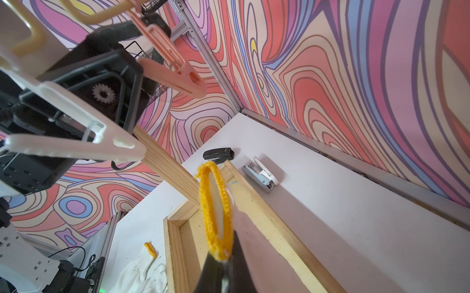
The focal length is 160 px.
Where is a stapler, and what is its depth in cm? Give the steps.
Position in the image: (257, 171)
Endpoints: (249, 163), (273, 188)
Apparent span = sqrt((273 - 249)^2 + (188 - 163)^2) = 35 px
Actual span ≈ 9.0 cm
Distance = focal length * actual span / apparent span = 160 * 9.0 / 35 = 41.1 cm
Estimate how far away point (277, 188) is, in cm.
38.0
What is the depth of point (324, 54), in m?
0.265
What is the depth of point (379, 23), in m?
0.184
